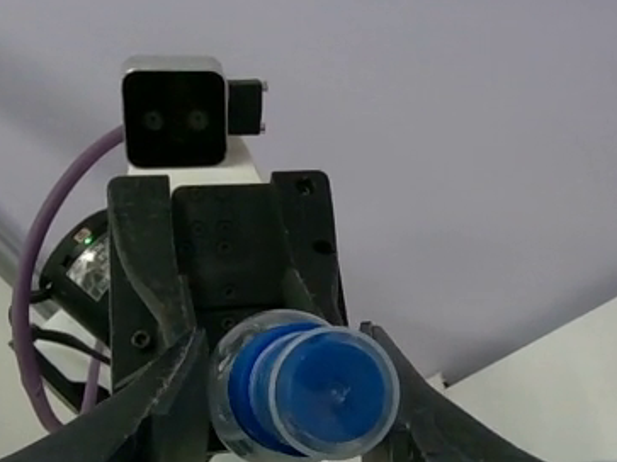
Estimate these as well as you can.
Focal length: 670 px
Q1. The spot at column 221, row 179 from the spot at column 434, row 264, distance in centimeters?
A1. 46.5 cm.

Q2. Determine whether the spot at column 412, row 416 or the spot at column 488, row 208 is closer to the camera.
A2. The spot at column 412, row 416.

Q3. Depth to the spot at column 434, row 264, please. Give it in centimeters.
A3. 71.0 cm.

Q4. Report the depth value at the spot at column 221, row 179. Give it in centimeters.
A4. 28.0 cm.

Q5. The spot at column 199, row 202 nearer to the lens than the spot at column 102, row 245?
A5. Yep.

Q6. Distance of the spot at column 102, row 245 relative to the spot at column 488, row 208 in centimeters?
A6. 45.5 cm.

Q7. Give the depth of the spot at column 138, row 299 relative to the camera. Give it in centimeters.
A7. 23.2 cm.

